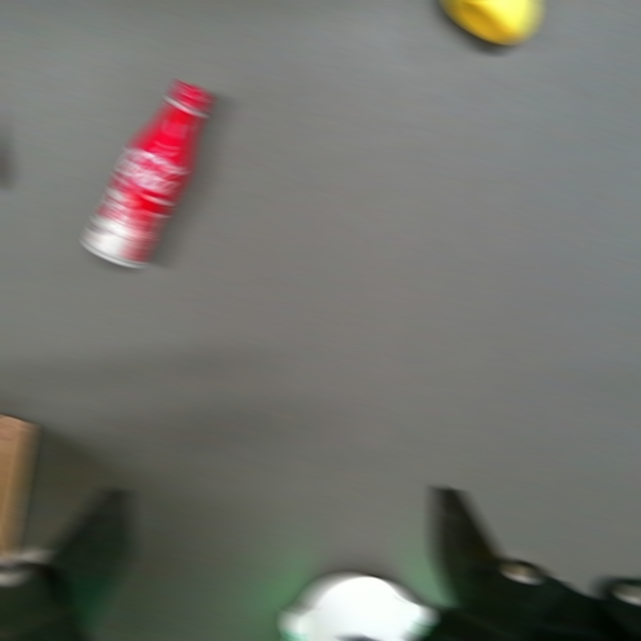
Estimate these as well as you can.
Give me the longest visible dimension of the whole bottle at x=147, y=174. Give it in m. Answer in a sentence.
Lengthwise, the whole bottle at x=147, y=174 comes in at around 0.187 m.
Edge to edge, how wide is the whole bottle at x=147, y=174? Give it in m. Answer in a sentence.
The whole bottle at x=147, y=174 has a width of 0.052 m.
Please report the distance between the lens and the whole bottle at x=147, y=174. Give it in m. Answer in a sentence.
In this image, the depth of the whole bottle at x=147, y=174 is roughly 0.485 m.
